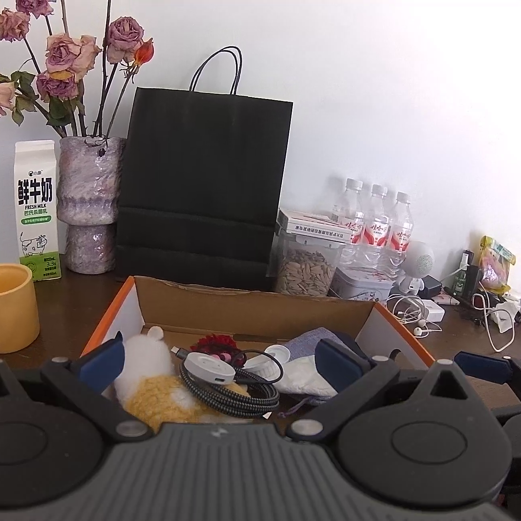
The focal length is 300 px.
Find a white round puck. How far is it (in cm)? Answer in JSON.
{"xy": [212, 366], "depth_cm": 22.2}
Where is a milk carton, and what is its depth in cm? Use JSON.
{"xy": [36, 212], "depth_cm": 40.8}
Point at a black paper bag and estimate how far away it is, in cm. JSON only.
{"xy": [206, 184], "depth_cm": 45.3}
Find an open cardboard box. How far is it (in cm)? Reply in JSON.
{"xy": [254, 310], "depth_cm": 36.9}
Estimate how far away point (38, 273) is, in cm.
44.3
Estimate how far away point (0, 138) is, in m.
0.499
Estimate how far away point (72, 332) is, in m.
0.341
